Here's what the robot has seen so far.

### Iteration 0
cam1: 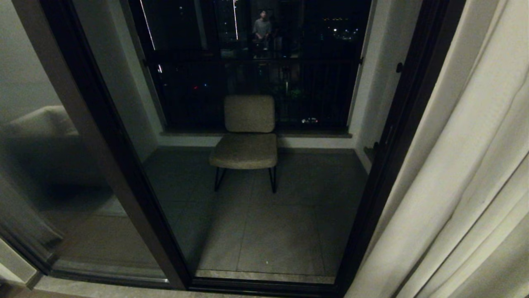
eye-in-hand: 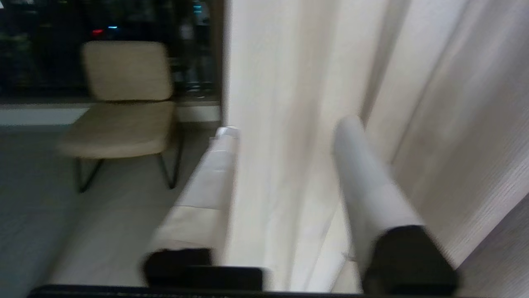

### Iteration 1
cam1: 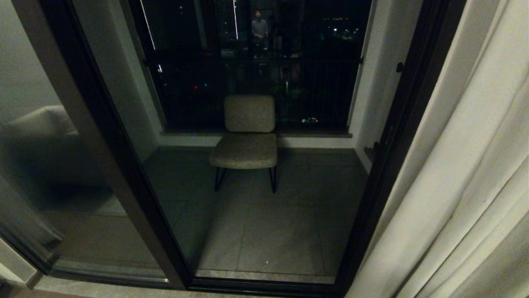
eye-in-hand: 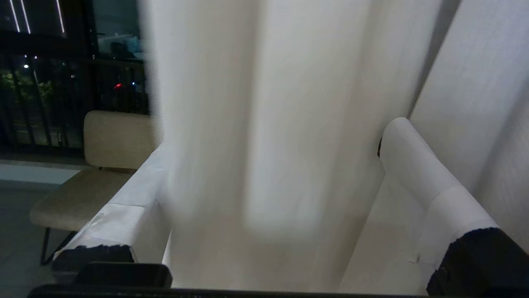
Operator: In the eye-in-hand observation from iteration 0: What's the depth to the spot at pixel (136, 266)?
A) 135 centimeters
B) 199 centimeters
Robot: A
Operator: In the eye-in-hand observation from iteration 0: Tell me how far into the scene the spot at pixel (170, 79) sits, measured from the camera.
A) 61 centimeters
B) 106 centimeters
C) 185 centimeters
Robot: C
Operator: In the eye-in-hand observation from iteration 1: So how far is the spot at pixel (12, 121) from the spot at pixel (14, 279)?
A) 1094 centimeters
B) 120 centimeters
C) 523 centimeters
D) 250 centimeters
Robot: B
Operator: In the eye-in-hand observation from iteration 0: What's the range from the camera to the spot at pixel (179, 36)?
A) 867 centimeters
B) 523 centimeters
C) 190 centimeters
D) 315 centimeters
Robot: C
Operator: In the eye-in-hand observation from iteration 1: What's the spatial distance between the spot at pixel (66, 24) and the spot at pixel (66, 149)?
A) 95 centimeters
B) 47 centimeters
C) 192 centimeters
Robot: A
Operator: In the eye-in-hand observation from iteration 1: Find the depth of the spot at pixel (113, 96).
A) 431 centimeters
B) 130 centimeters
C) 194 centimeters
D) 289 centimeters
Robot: C
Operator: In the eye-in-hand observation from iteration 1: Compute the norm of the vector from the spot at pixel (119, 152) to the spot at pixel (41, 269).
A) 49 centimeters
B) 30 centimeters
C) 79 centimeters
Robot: C
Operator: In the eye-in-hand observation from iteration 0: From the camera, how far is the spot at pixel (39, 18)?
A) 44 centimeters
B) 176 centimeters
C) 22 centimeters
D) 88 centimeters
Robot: B
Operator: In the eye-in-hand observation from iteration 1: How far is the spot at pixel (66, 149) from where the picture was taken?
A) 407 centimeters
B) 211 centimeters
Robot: B
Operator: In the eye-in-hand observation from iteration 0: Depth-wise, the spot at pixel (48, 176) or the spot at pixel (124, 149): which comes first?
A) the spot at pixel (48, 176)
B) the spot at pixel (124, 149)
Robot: B
